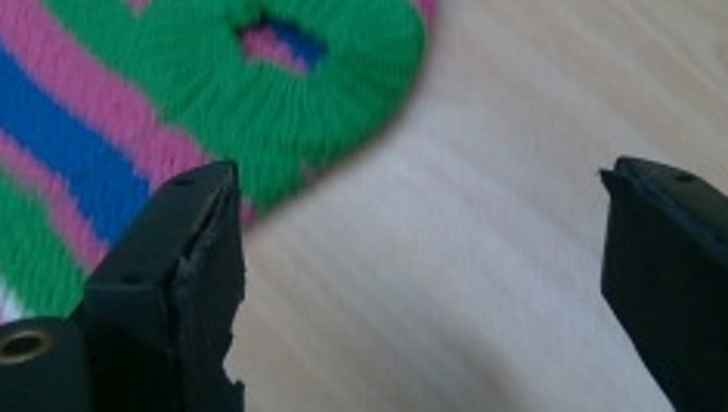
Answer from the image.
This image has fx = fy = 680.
Point (x=32, y=333) lies at roughly 6.8 cm from the camera.
The camera is separated from point (x=649, y=206) by 8.7 cm.
Point (x=311, y=305) sits 14.5 cm from the camera.
The z-distance from the camera to point (x=658, y=410) is 13.7 cm.
